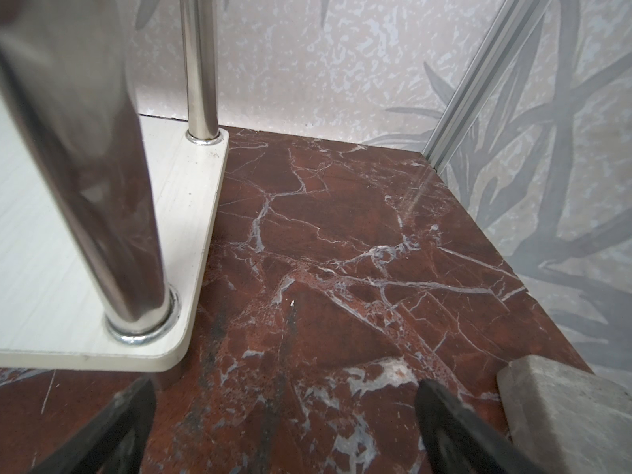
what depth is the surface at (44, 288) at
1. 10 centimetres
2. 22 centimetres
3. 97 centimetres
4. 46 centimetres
1.
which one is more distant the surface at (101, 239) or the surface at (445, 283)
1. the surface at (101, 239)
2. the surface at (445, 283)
2.
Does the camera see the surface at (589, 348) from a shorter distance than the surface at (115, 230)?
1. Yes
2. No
2.
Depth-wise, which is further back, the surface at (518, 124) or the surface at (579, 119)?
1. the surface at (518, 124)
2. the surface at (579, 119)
1.
